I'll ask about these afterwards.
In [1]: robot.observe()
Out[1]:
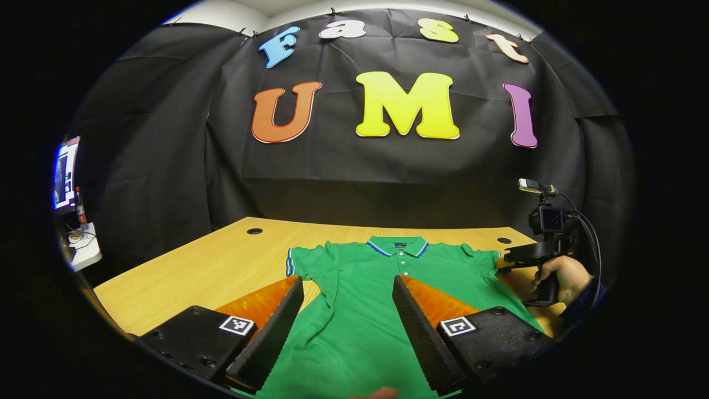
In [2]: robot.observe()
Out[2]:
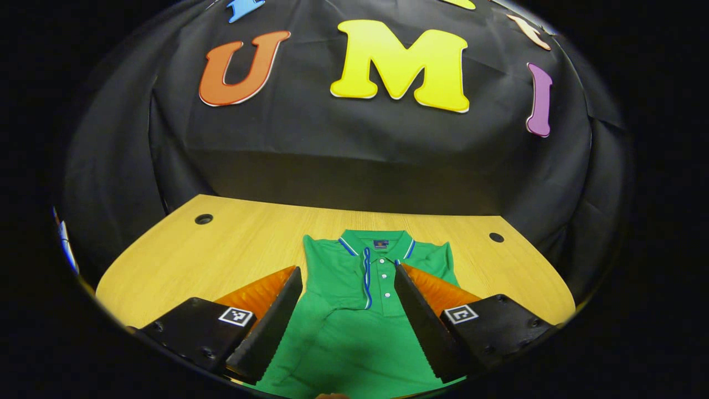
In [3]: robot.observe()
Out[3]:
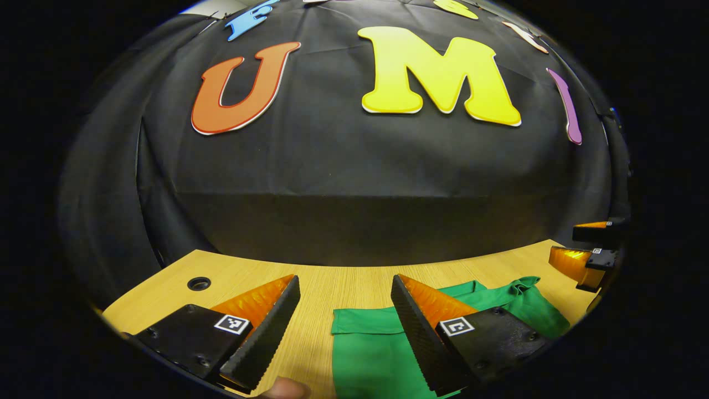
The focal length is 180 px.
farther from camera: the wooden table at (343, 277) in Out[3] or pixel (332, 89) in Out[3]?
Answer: the wooden table at (343, 277) in Out[3]
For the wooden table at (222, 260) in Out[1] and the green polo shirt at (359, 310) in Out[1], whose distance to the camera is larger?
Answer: the wooden table
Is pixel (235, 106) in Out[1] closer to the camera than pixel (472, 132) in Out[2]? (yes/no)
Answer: no
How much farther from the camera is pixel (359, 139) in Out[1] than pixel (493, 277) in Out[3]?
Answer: 29.6 cm
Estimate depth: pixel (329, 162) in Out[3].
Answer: 27.5 cm
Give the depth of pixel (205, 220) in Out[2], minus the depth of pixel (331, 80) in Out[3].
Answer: 12.2 cm
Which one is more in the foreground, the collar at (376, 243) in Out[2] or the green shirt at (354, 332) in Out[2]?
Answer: the green shirt
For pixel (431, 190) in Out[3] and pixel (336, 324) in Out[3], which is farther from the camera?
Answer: pixel (431, 190) in Out[3]
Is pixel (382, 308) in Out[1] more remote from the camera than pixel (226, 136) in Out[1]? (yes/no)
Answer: no
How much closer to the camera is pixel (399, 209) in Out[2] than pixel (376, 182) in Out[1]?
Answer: 8.6 cm
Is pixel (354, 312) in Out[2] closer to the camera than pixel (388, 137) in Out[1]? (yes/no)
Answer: yes
